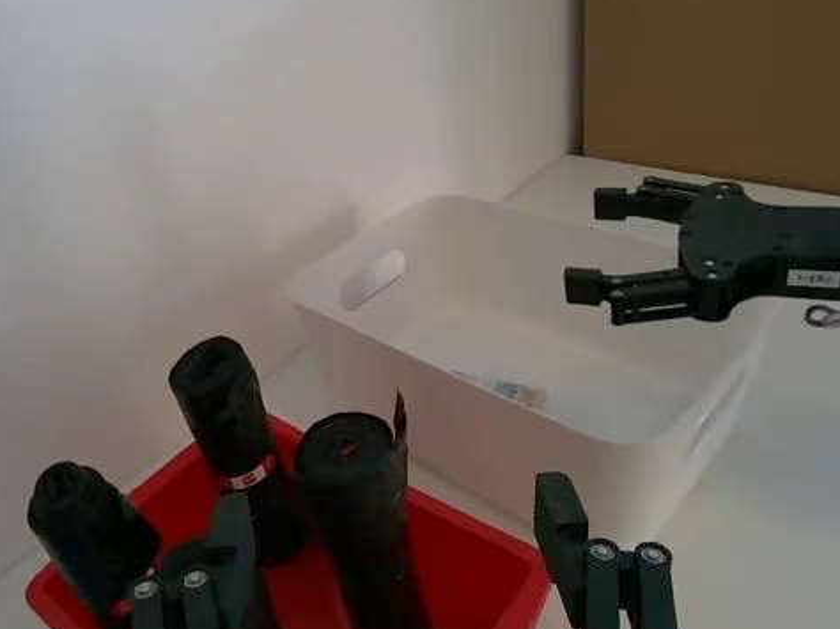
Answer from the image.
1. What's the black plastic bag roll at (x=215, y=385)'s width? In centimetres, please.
The black plastic bag roll at (x=215, y=385): about 3.6 cm.
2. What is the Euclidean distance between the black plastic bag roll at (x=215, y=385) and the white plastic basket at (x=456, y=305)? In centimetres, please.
Around 33.3 cm, point to point.
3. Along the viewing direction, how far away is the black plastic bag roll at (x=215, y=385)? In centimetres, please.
Roughly 36.7 cm from the viewpoint.
